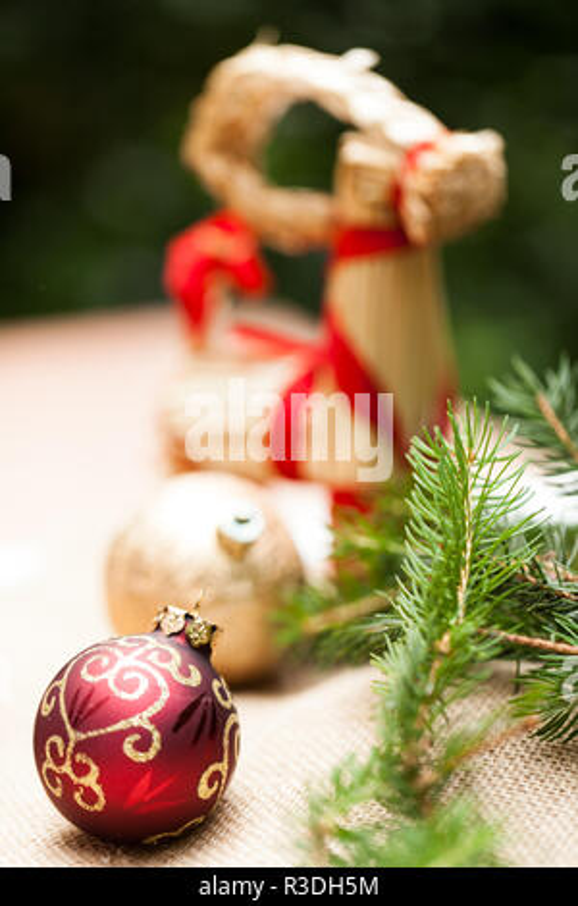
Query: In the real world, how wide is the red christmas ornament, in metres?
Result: approximately 0.056 m
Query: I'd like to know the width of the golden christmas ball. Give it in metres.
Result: approximately 0.064 m
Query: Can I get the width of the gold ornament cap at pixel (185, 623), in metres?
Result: approximately 0.017 m
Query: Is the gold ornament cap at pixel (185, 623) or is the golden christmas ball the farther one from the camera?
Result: the golden christmas ball
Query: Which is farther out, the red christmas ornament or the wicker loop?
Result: the wicker loop
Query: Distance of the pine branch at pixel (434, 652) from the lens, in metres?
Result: approximately 0.466 m
